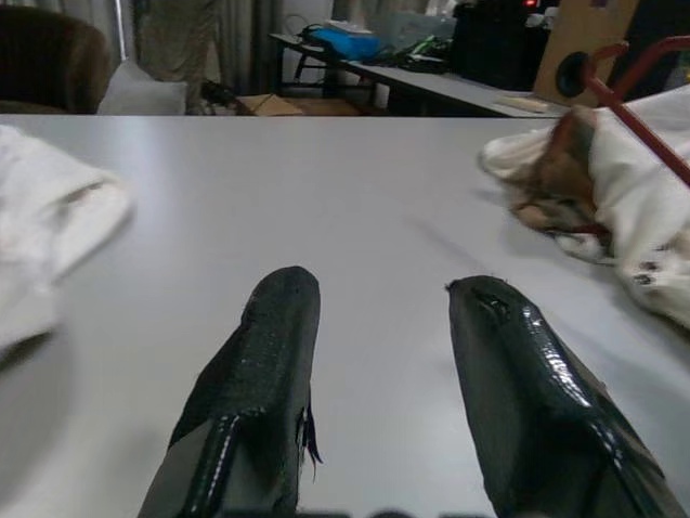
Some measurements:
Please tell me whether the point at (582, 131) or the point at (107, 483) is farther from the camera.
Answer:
point at (582, 131)
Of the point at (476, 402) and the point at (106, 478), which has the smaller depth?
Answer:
point at (476, 402)
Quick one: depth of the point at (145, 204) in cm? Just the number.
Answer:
36.7
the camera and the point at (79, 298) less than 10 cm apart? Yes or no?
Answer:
No
